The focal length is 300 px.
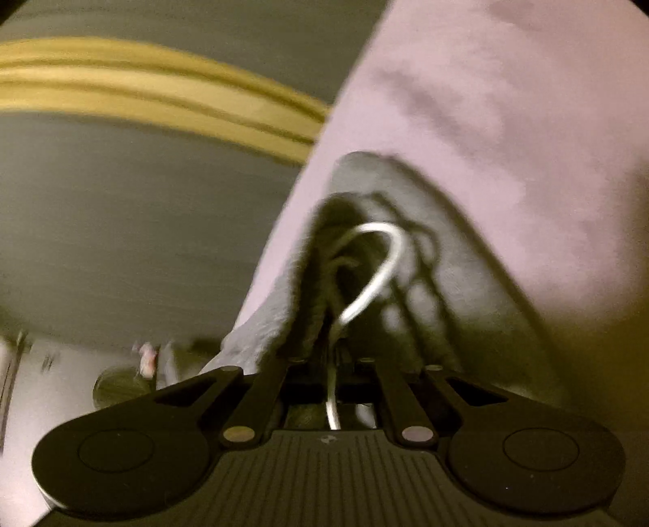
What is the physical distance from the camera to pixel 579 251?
4.13 inches

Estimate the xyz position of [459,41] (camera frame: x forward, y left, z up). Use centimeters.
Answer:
(17.6, -10.6, 19.3)

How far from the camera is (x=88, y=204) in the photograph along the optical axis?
1020mm

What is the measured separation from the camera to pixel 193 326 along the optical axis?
1.704 m

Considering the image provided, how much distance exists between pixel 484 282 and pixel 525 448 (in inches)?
4.00

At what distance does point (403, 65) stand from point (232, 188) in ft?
3.388

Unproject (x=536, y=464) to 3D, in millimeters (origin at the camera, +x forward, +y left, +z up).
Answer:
(40, -40, -36)

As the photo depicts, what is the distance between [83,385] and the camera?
5.143 ft

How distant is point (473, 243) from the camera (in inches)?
5.94

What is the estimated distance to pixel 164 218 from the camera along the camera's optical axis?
46.35 inches

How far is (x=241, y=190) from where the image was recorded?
1165mm

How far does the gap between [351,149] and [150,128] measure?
39.41 inches

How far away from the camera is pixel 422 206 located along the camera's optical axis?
17.1 centimetres

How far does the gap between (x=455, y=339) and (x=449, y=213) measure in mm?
74

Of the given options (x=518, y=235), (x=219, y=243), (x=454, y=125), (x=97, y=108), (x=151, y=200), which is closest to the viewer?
(x=518, y=235)

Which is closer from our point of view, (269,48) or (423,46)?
(423,46)

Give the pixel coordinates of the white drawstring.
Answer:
(395, 251)

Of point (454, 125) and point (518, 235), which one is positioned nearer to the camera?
point (518, 235)
